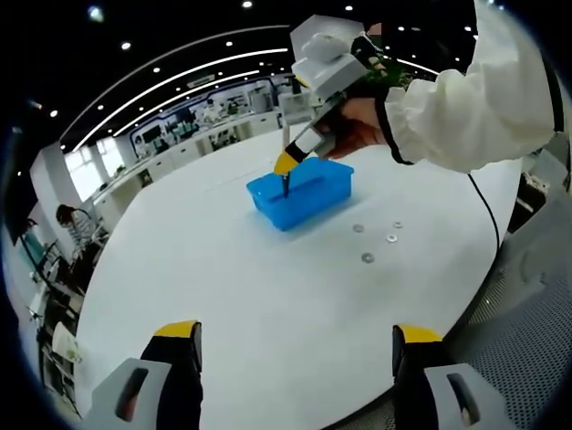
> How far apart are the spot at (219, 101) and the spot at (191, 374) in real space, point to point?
5845 millimetres
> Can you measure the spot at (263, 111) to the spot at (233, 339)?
3404 millimetres
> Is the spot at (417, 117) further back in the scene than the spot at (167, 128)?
no
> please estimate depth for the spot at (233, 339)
173 millimetres
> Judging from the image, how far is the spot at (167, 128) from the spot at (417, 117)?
5938 millimetres
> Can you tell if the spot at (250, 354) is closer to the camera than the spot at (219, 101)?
yes
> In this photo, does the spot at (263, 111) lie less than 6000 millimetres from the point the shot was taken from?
yes
